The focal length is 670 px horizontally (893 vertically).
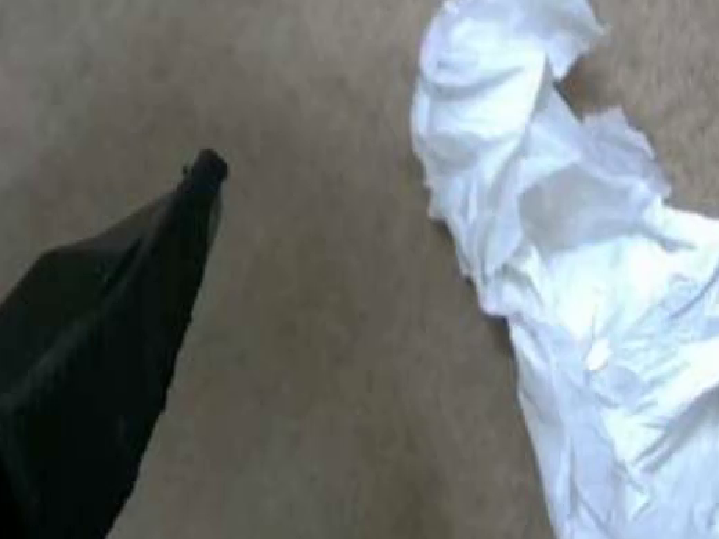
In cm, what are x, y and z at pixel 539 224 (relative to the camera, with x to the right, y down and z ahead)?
(5.3, -1.0, 19.3)

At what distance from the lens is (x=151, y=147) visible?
237 millimetres

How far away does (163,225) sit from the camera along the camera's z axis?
0.108 metres

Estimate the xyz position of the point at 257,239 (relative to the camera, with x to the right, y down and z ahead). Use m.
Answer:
(-0.032, -0.007, 0.224)

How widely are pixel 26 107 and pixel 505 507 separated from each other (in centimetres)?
19.1

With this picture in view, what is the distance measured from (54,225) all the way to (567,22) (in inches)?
6.90

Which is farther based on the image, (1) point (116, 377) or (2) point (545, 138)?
(2) point (545, 138)

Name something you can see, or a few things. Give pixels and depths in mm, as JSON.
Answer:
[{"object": "tissue", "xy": [599, 328], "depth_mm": 178}]

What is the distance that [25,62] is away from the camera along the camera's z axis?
0.257 metres

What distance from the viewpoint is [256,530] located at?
194mm

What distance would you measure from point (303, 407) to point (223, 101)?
3.46 inches

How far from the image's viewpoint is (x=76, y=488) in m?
0.088

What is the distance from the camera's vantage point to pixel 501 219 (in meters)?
0.193

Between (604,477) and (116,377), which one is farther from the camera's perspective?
(604,477)

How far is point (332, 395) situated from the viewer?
204 mm

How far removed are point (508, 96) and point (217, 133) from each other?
9.9cm

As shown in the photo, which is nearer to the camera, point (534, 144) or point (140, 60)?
point (534, 144)

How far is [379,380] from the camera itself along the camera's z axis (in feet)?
0.668
